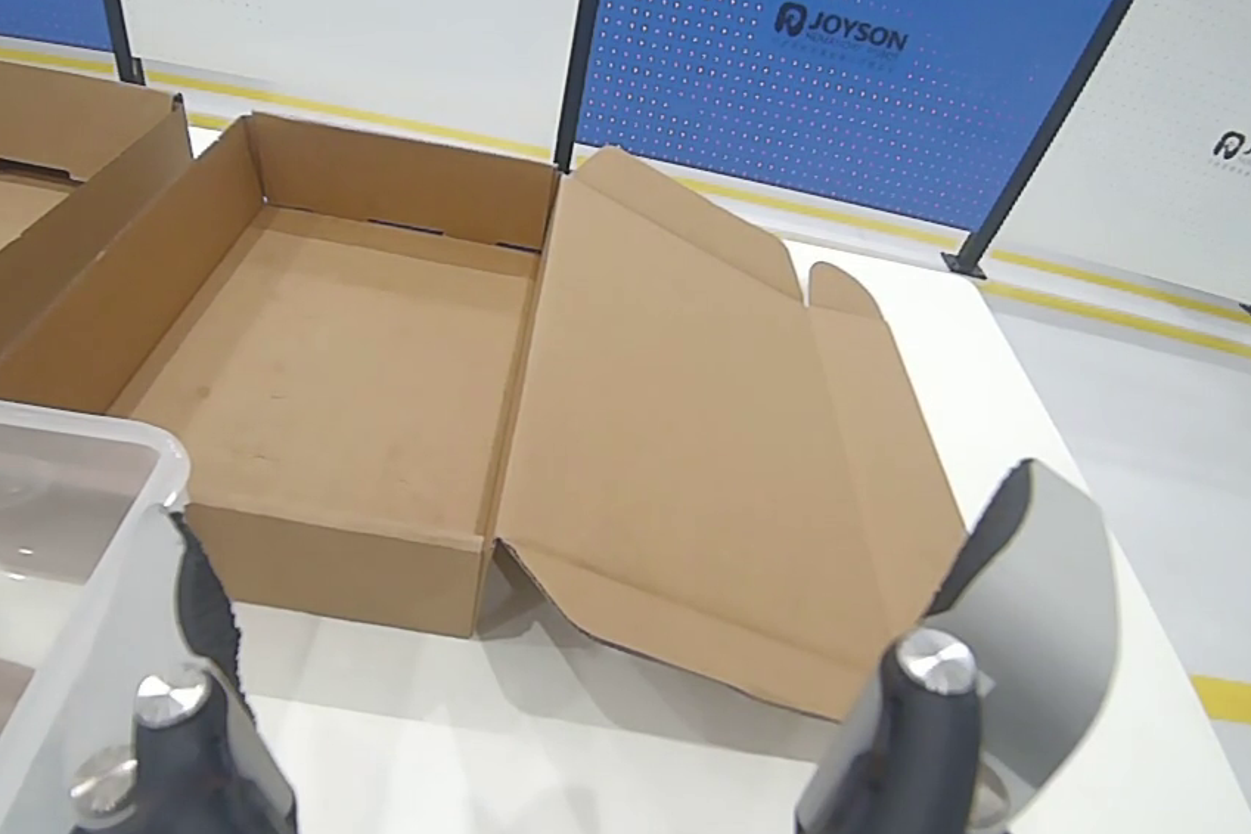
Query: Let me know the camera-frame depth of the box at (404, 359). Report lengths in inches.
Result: Estimated at 16 in.
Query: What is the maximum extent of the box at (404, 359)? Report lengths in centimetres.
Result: It's about 49 cm long.
